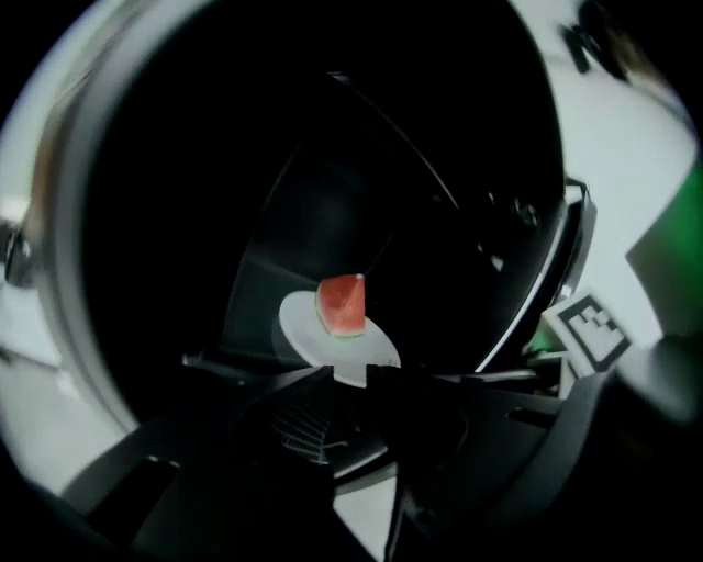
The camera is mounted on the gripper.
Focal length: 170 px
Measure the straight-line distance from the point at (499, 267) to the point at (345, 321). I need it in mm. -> 242 millimeters
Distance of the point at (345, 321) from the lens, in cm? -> The depth is 17.9 centimeters.
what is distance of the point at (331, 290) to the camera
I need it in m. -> It's 0.198 meters away.
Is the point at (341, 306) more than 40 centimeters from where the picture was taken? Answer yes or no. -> no
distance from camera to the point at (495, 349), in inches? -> It's about 7.1 inches away.
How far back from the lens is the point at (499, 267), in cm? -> It's about 20.5 centimeters away.
